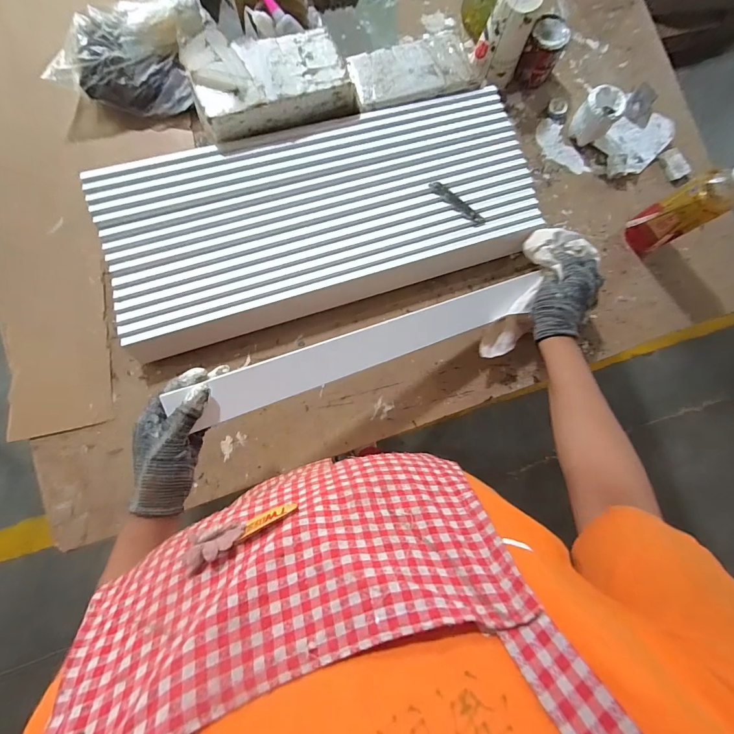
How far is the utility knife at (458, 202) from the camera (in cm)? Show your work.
Edge pixels: (431, 183), (483, 224)
Physical size parallel to the image plane: about 10.4 cm
Apparent size = sqrt((483 - 431)^2 + (224 - 183)^2) = 66 px
Focal length: about 370 px
Depth = focal length * physical size / apparent size = 370 * 10.4 / 66 = 58.3 cm
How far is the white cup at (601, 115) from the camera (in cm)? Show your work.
Edge pixels: (619, 88), (573, 141)
Physical size parallel to the image plane: about 11.9 cm
Apparent size = sqrt((619 - 573)^2 + (141 - 88)^2) = 70 px
Depth = focal length * physical size / apparent size = 370 * 11.9 / 70 = 62.9 cm
